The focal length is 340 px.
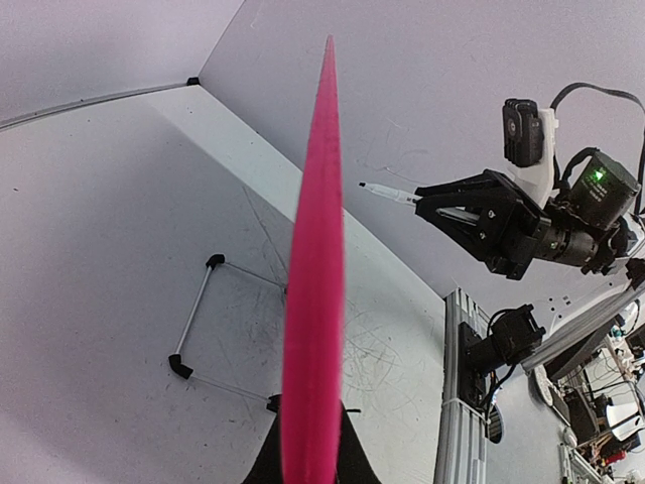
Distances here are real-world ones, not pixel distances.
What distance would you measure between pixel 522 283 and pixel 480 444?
0.376 meters

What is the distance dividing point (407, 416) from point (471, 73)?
57.0 cm

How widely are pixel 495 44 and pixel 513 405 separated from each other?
711mm

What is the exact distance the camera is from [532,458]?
502 millimetres

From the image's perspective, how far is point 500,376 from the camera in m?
0.558

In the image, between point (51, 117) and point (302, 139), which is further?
point (302, 139)

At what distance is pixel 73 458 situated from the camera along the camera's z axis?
172 mm

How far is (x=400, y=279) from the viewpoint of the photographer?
24.98 inches

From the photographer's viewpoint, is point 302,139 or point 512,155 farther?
point 302,139

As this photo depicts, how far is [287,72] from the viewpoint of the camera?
628 millimetres

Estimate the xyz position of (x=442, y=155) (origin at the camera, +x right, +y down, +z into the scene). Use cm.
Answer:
(24.4, -15.1, 60.6)

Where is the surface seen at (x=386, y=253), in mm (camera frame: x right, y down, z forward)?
(143, 35, 666)

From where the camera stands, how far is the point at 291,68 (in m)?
0.623

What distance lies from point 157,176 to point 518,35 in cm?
63.5

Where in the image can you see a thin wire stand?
(179, 366)

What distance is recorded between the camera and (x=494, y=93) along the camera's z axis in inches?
20.69

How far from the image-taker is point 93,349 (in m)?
0.238

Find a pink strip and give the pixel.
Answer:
[314, 303]

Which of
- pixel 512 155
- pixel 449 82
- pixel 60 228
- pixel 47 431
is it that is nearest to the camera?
pixel 47 431
